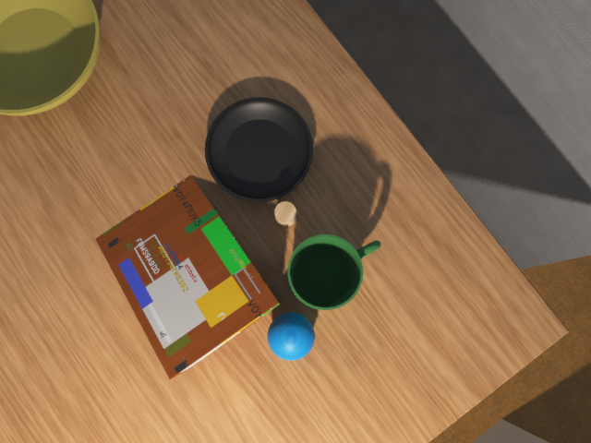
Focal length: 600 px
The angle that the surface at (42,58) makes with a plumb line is 90°.
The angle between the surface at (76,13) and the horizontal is 39°.
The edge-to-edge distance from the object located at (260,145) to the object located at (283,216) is 0.8 cm.
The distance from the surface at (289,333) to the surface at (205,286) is 11.2 cm.
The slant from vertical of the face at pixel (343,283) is 89°.
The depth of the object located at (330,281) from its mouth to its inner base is 8.1 cm.
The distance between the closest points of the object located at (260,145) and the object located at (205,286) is 2.2 cm.
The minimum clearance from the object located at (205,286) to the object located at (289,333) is 1.1 cm.
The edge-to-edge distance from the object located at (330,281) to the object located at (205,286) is 2.0 cm.
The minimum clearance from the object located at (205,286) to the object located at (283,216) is 5.6 cm.
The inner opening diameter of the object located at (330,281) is 8.0 cm.
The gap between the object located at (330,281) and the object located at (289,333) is 1.3 cm.
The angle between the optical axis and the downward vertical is 9°.
